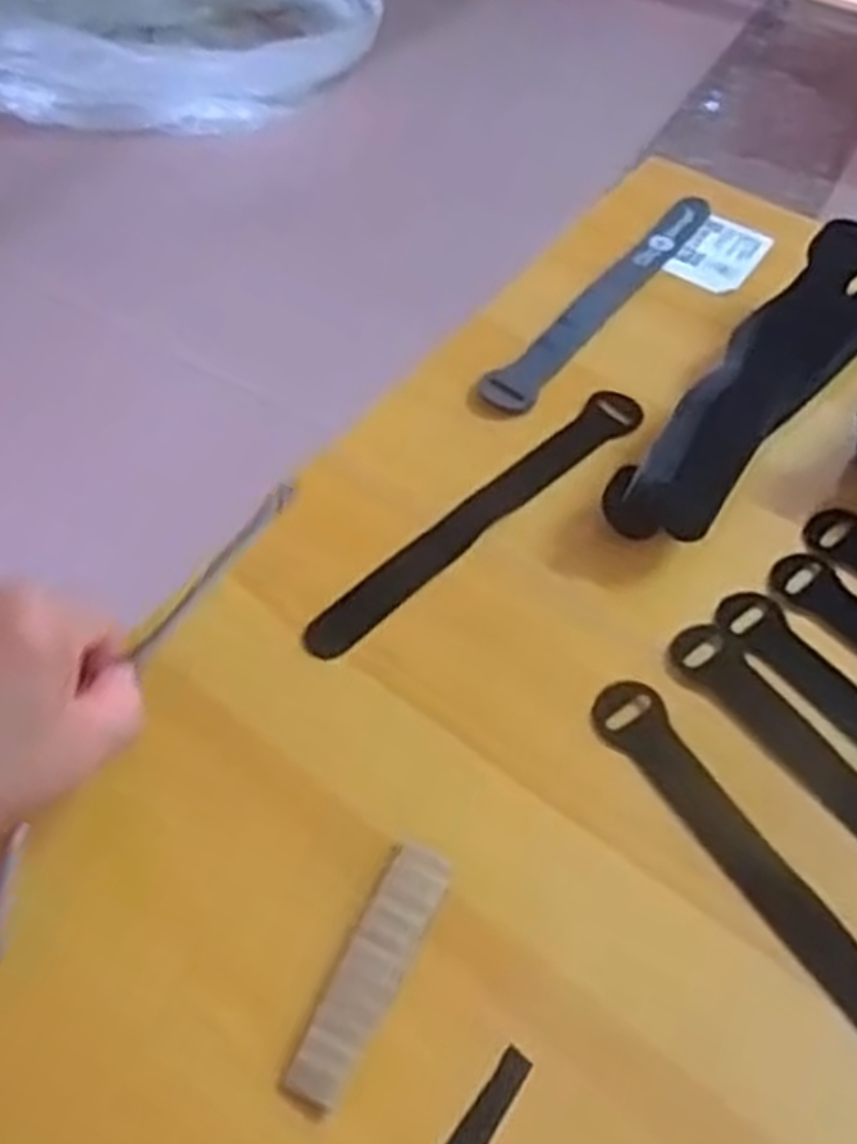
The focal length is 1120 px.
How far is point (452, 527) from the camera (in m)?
0.487
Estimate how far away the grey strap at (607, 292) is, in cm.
57.4
